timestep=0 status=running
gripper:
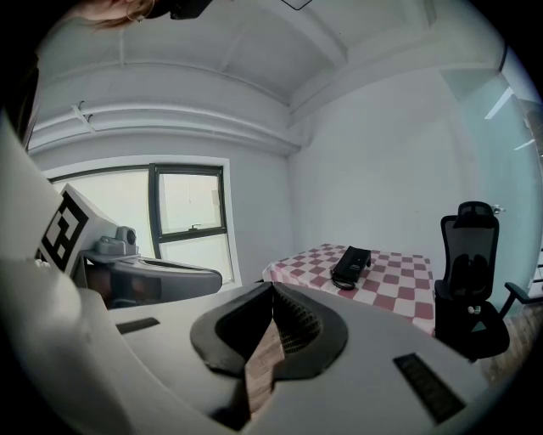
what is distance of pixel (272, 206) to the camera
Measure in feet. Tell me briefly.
In camera coordinates, pixel (272, 206) has a depth of 6.2 feet.

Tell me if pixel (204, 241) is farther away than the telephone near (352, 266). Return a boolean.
true

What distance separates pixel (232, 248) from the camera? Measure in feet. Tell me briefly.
From the lens, pixel (232, 248) is about 5.4 feet away.

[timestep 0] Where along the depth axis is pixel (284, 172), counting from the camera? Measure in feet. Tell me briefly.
From where the picture was taken, pixel (284, 172) is about 6.8 feet away.

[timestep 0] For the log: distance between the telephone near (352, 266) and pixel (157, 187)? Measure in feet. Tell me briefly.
The Euclidean distance from the telephone near (352, 266) to pixel (157, 187) measures 6.4 feet.

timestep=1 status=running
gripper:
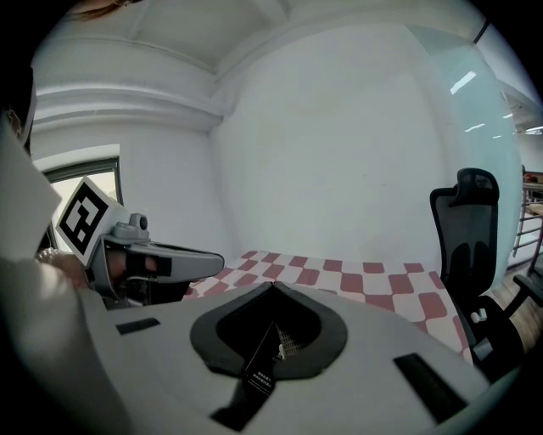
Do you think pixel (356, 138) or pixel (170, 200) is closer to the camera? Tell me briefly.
Measured from the camera, the closer of pixel (356, 138) and pixel (170, 200) is pixel (356, 138).

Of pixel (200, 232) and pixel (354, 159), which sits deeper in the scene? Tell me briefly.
Depth comparison of pixel (200, 232) and pixel (354, 159): the farther is pixel (200, 232).

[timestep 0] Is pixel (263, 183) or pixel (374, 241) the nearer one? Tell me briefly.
Comparing pixel (263, 183) with pixel (374, 241), the nearer to the camera is pixel (374, 241).

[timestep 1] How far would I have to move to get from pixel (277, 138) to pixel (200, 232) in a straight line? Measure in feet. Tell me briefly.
The estimated distance from pixel (200, 232) to pixel (277, 138) is 4.1 feet.

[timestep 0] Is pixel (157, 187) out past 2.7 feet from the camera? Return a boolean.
true

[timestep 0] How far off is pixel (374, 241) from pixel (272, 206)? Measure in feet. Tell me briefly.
A straight line from pixel (272, 206) to pixel (374, 241) would be 4.6 feet long.

